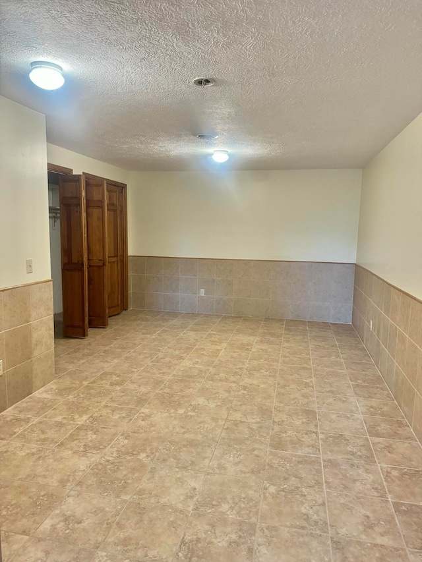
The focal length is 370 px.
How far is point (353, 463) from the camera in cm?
225

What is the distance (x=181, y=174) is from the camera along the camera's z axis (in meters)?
6.11

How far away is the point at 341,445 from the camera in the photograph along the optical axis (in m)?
2.45

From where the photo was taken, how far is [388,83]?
234 cm

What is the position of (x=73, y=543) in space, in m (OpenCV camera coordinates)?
(-0.61, 1.16, 1.64)

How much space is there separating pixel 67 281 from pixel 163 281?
195cm

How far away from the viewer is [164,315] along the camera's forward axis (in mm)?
6031

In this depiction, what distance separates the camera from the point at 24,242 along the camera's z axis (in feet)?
9.69

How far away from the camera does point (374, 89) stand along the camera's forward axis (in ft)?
8.04

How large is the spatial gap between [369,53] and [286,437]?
92.8 inches

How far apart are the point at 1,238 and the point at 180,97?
1.66 metres

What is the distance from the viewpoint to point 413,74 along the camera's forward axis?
2189 millimetres

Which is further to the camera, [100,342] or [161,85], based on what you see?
[100,342]

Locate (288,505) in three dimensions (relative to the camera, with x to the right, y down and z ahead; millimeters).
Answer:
(394, 1144, 1893)

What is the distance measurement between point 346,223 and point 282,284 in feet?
4.35

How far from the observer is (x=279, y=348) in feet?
14.7

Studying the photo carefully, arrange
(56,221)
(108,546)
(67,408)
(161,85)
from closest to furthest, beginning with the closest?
(108,546) → (161,85) → (67,408) → (56,221)

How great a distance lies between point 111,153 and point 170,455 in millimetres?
3802

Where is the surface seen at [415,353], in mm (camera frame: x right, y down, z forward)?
(1486, 528, 2707)

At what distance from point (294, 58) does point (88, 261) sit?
390 centimetres

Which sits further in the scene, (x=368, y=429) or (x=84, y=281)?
(x=84, y=281)

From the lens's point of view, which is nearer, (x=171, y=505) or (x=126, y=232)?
(x=171, y=505)

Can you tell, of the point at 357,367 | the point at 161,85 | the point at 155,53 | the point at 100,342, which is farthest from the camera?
the point at 100,342
